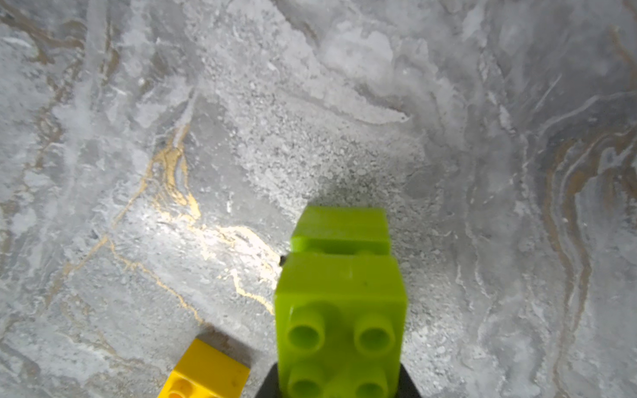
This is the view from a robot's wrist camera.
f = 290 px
Where along the depth axis is the small yellow brick seen at [199, 392], counting from the camera, in cm? 12.8 cm
the depth at pixel [353, 43], in cm? 10.0 cm
If I'm looking through this camera, how far away is pixel [371, 32], in cm? 9.8 cm
Camera-wise, pixel [115, 213] or pixel [361, 122], which is closer? pixel [361, 122]
what depth is pixel [487, 140] at
(Unit: cm) 10.2 cm
How far away from the viewer does pixel [235, 316] sit, in cm? 13.7 cm
From the camera's point of view, is pixel [72, 119] more than 6 cm away? yes
